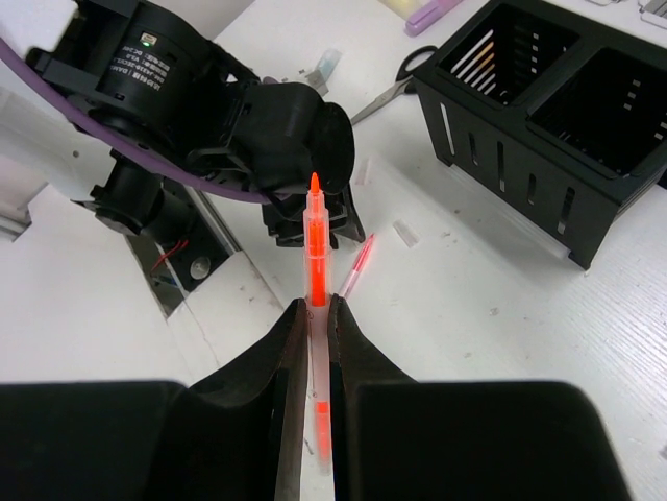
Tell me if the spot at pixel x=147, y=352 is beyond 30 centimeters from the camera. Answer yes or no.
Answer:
Yes.
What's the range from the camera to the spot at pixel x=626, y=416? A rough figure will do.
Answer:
Around 31 centimeters.
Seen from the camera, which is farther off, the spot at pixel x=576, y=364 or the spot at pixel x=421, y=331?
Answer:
The spot at pixel x=421, y=331, it's more distant.
